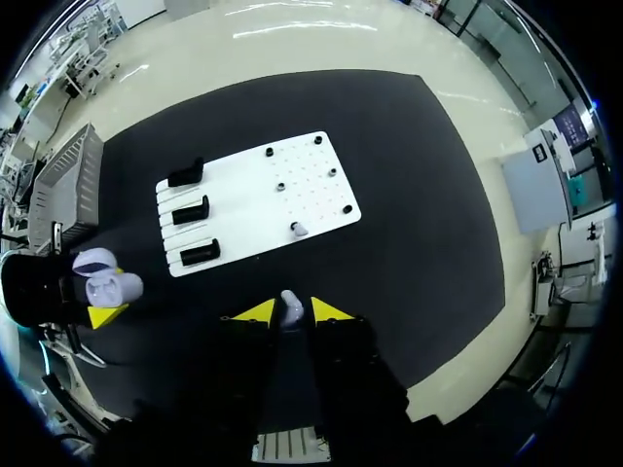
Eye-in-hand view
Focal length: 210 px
what is distance between the surface at 209,111 and the surface at 145,230 24.4 cm
In this photo, does the surface at 168,241 lie less than 10 cm from the point the shot was taken from? Reply YES or NO. NO
I'd like the distance from the camera to the surface at 133,172. 28.5 cm
Estimate the distance between the camera and the surface at 209,111. 31.8 cm
What's the depth to the surface at 325,290? 27.8 cm
The surface at 324,83 vs the surface at 145,230: is the first one farther from the camera? Reply YES or NO. YES
Need depth of the surface at 360,152 from the camera. 32.1 cm
